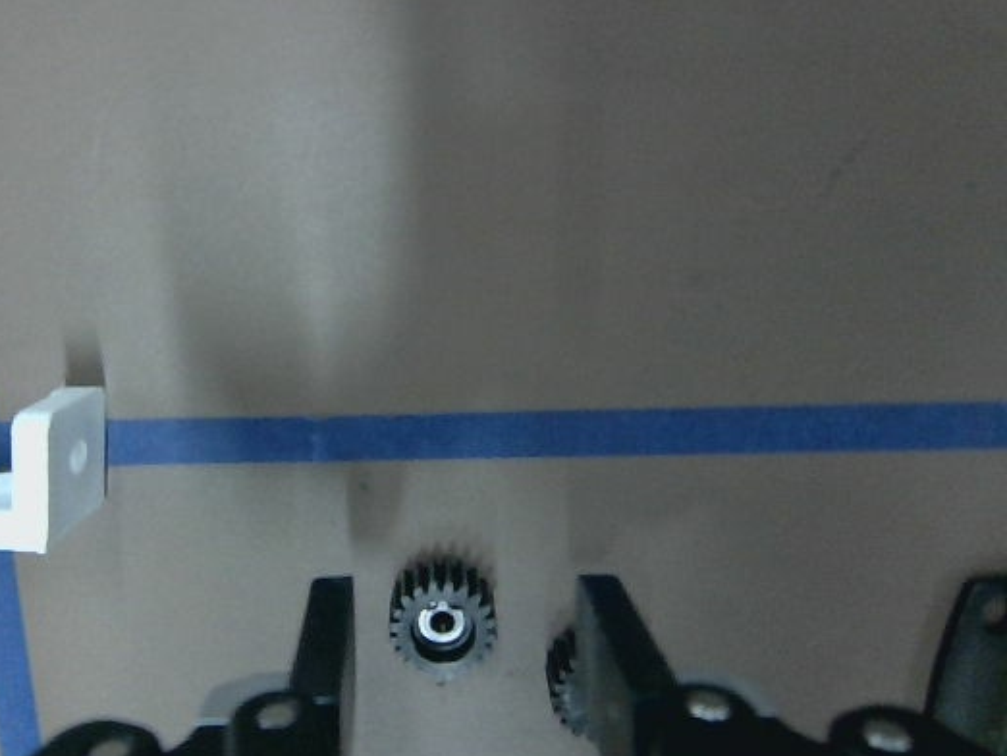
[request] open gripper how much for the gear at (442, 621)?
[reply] Roughly 2.2 cm.
